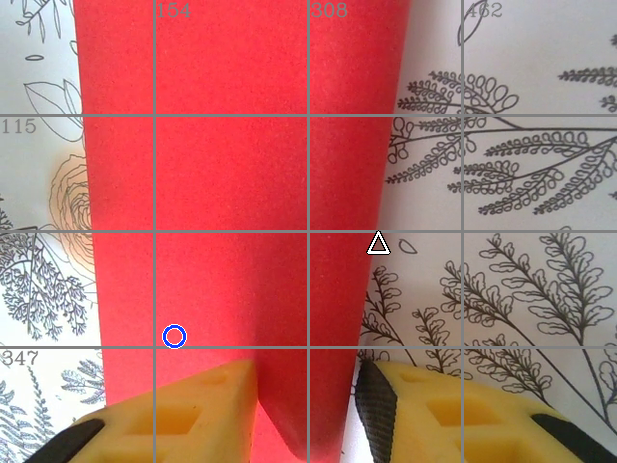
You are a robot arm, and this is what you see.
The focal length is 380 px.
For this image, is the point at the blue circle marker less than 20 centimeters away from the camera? Yes
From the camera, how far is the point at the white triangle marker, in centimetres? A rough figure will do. Looks like 8 centimeters.
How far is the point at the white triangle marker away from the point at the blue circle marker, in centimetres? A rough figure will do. They're about 7 centimeters apart.
